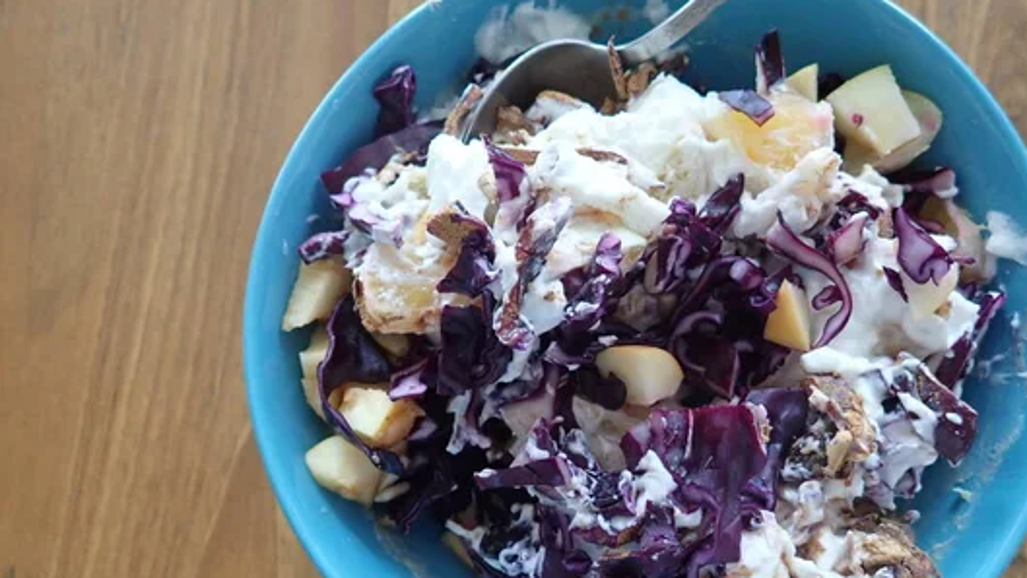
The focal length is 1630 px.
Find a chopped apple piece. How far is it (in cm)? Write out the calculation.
Pixel: (779, 130)
Endpoints: (709, 136), (831, 127)
Span in pixels = √((831 - 709)² + (136 - 127)²) = 122 px
Physical span ≈ 2.7 cm
Depth = focal length · physical span / span in pixels = 1630 · 2.7 / 122 = 36.1 cm
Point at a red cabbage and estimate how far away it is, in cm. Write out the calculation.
Pixel: (354, 369)
Endpoints: (340, 301), (377, 466)
Span in pixels = √((377 - 340)² + (466 - 301)²) = 169 px
Physical span ≈ 3.8 cm
Depth = focal length · physical span / span in pixels = 1630 · 3.8 / 169 = 36.7 cm
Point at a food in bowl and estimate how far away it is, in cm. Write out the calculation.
Pixel: (662, 359)
Endpoints: (301, 255), (965, 447)
Span in pixels = √((965 - 301)² + (447 - 255)²) = 691 px
Physical span ≈ 15.2 cm
Depth = focal length · physical span / span in pixels = 1630 · 15.2 / 691 = 35.9 cm
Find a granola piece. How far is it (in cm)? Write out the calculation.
Pixel: (831, 433)
Endpoints: (820, 478), (845, 383)
Span in pixels = √((845 - 820)² + (478 - 383)²) = 98 px
Physical span ≈ 2.1 cm
Depth = focal length · physical span / span in pixels = 1630 · 2.1 / 98 = 34.9 cm
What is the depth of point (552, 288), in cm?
34.7
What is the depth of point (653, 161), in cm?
36.6
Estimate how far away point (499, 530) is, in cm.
37.7
